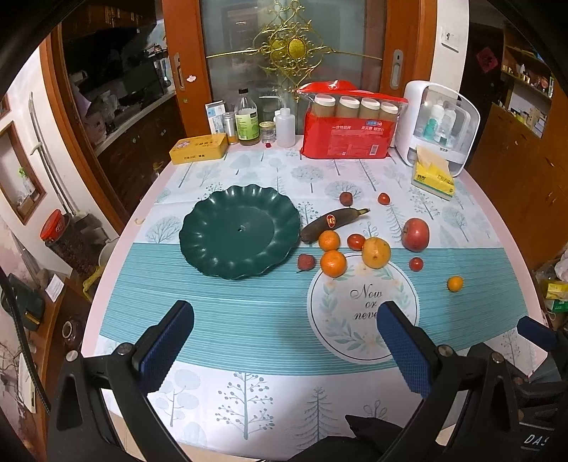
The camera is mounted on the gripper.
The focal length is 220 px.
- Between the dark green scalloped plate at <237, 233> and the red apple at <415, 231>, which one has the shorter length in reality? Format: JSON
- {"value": "red apple"}
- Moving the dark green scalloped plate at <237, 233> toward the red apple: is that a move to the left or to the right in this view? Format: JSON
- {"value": "right"}
